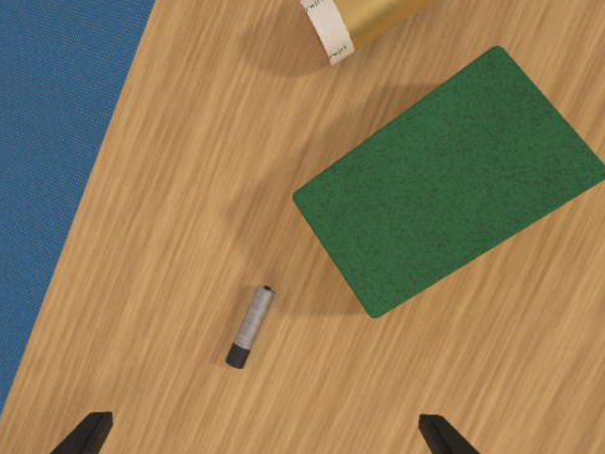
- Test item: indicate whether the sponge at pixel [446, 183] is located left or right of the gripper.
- Right.
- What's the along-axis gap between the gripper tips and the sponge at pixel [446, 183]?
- Approximately 7.5 centimeters.
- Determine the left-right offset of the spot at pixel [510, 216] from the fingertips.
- 9.3 centimeters right.
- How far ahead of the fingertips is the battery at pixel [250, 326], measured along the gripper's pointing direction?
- Approximately 10.7 centimeters.
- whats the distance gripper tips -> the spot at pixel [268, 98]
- Approximately 18.0 centimeters.
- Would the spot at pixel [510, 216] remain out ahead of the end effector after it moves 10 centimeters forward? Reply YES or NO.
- NO.
